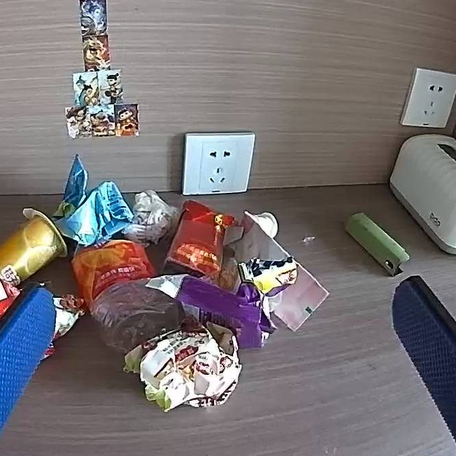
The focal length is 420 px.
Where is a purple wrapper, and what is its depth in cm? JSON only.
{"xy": [222, 303], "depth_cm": 29.1}
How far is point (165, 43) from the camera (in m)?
0.438
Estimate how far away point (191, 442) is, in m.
0.260
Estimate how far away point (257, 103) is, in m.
0.497
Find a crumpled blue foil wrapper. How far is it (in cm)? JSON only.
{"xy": [93, 208], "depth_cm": 39.5}
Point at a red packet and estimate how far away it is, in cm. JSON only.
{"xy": [203, 245], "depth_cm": 40.3}
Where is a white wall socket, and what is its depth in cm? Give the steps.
Pixel: (219, 163)
Edges: (182, 163), (251, 163)
Size in pixels = 251 - 182 = 69 px
Real size ≈ 8.8 cm
Depth = focal length * real size / size in pixels = 420 * 8.8 / 69 = 53.6 cm
